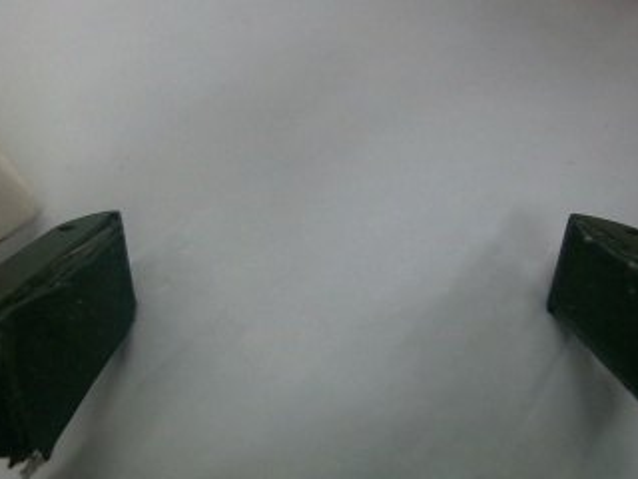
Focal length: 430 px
If I'm looking through this camera, how far away is the spot at pixel column 387, row 200, in centimetres? Format: JSON
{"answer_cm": 11}
Find the distance between the spot at pixel column 421, row 144 and the camera. Give it in centimetres. Format: JSON
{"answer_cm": 12}
What's the distance between the spot at pixel column 387, row 200 and the spot at pixel column 421, row 144, in centimetres? Format: JSON
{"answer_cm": 2}
Which is farther out, the spot at pixel column 541, row 34 or the spot at pixel column 234, row 162? Format: JSON
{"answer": "spot at pixel column 541, row 34"}
How far does the camera sit from the spot at pixel column 102, row 158, in centimetres? Format: JSON
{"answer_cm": 11}
Camera distance of the spot at pixel column 306, row 126, in centimetres? Format: JSON
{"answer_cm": 12}
